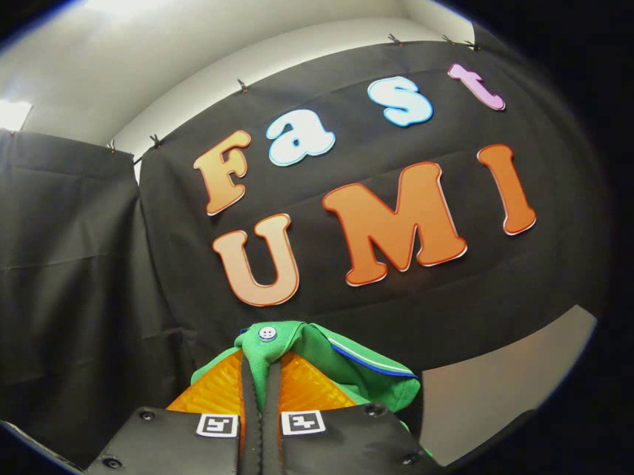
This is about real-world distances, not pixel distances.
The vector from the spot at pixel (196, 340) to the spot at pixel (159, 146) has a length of 124 cm.
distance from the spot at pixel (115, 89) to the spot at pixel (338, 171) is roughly 227 cm
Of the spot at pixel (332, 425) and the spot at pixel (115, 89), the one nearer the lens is the spot at pixel (332, 425).
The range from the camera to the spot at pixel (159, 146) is 111 cm.
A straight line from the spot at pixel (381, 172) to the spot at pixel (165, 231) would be 92 cm long.
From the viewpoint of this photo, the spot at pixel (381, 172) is 74 cm away.
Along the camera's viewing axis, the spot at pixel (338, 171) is 78 cm out.
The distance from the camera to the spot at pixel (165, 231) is 93 cm.
